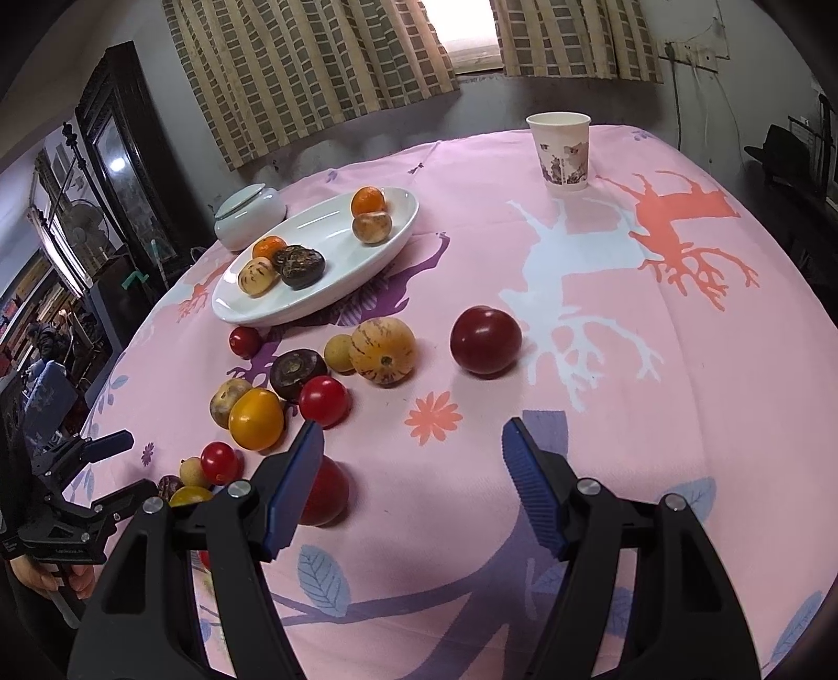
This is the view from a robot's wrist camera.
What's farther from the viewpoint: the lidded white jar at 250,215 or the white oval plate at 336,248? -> The lidded white jar
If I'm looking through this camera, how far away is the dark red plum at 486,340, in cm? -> 16.8 cm
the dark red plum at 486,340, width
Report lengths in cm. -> 4.0 cm
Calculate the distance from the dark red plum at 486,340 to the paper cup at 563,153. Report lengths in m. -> 0.247 m
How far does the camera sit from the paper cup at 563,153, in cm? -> 26.6 cm
